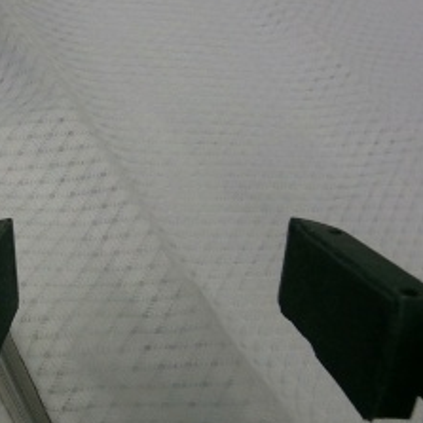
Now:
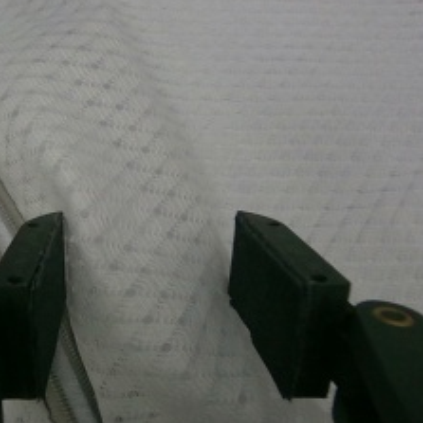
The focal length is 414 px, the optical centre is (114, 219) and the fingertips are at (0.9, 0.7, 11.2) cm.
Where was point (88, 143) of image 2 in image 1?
[51, 202]
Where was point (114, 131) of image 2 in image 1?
[79, 188]
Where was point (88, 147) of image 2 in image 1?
[51, 206]
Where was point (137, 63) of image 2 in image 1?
[97, 134]
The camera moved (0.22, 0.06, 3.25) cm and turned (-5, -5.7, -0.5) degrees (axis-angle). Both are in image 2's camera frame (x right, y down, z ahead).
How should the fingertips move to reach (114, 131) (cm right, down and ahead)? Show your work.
In image 1: (79, 188)
Lens distortion: small
Without the rotation = (79, 188) rotated by (5, 5.7, 0.5) degrees = (121, 151)
Disparity in y = 151 - 131 = 20 px
Pixels from centre = 151 - 219 = -68 px
Depth = (focal length * move down - pixels from centre * move ahead) / disparity = (414 * 0.06 - (-68) * 3.25) / 20 = (24.84 - (-221)) / 20 = 245.84 / 20 = 12.3 cm
Right of the camera = (x - centre x) * depth / focal length = (114 - 114) * 12.3 / 414 = 0.0 cm
Down from the camera = (y - centre y) * depth / focal length = (131 - 219) * 12.3 / 414 = -2.6 cm
From the fingertips = (right, down, depth) - fingertips = (0.0, -2.6, 12.3) - (0.9, 0.7, 11.2) = (-0.9, -3.3, 1.1) cm
Is that point where the fingertips would close? no
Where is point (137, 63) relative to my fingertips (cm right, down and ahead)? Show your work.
In image 1: (97, 134)
Lens distortion: small
Without the rotation = (97, 134) rotated by (5, 5.7, 0.5) degrees = (139, 95)
Disparity in y = 95 - 63 = 32 px
Pixels from centre = 95 - 219 = -124 px
Depth = (focal length * move down - pixels from centre * move ahead) / disparity = (414 * 0.06 - (-124) * 3.25) / 32 = (24.84 - (-403)) / 32 = 427.84 / 32 = 13.4 cm
Right of the camera = (x - centre x) * depth / focal length = (137 - 114) * 13.4 / 414 = 0.7 cm
Down from the camera = (y - centre y) * depth / focal length = (63 - 219) * 13.4 / 414 = -5.0 cm
From the fingertips = (right, down, depth) - fingertips = (0.7, -5.0, 13.4) - (0.9, 0.7, 11.2) = (-0.2, -5.7, 2.2) cm
Is that point where the fingertips would close? no
